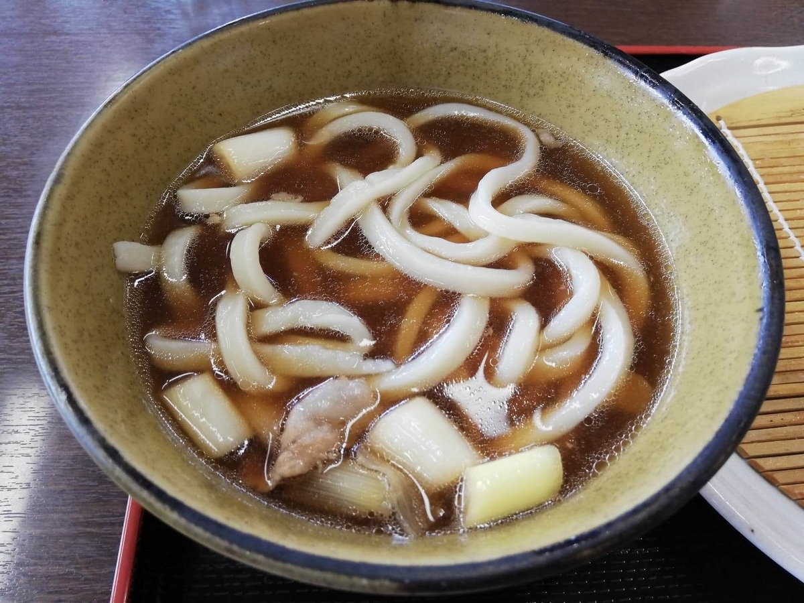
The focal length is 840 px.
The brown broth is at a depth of 18.0 centimetres.
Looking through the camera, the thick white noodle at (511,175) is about 20.0 centimetres away.
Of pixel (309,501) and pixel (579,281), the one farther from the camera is pixel (579,281).
